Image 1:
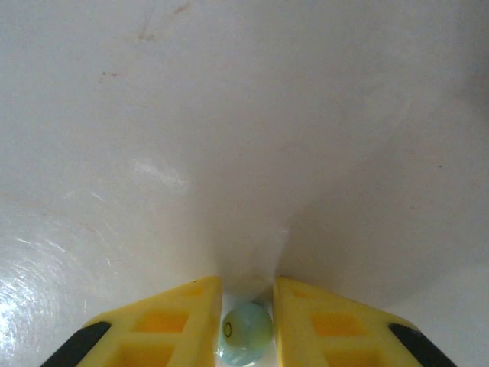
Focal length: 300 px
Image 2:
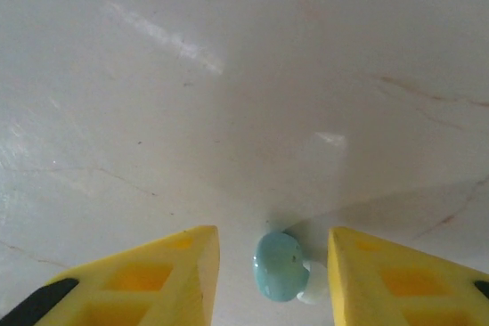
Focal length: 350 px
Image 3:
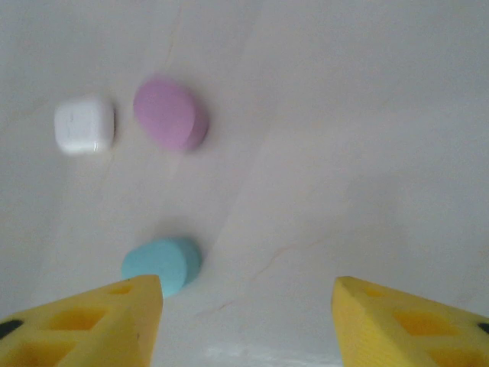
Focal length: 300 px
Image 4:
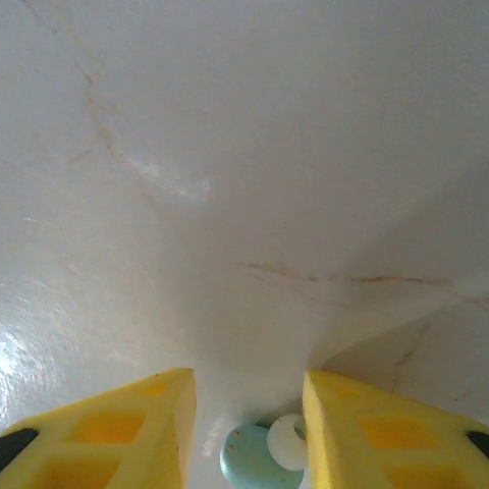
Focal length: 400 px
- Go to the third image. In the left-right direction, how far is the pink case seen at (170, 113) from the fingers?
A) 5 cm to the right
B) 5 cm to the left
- B
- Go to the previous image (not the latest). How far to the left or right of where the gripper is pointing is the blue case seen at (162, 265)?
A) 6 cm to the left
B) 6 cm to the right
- A
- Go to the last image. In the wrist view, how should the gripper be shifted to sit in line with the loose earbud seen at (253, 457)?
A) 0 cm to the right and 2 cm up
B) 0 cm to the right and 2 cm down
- B
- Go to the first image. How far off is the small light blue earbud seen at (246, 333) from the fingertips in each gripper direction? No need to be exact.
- 0 cm to the left, 1 cm down and 1 cm back.
